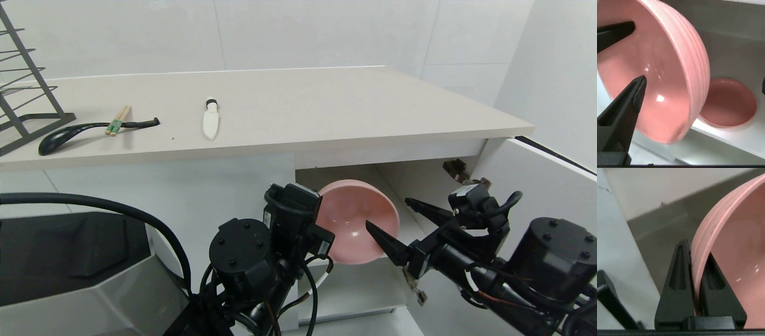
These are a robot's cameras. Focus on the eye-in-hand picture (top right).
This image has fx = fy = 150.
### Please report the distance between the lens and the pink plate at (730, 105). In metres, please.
Approx. 0.385 metres.

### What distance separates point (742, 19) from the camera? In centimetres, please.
Approx. 58.5 centimetres.

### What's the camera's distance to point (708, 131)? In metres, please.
Approx. 0.358 metres.

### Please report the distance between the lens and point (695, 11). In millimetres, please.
Approx. 661 millimetres.

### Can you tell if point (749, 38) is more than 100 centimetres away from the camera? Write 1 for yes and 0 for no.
0

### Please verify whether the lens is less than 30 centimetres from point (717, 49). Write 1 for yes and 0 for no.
0

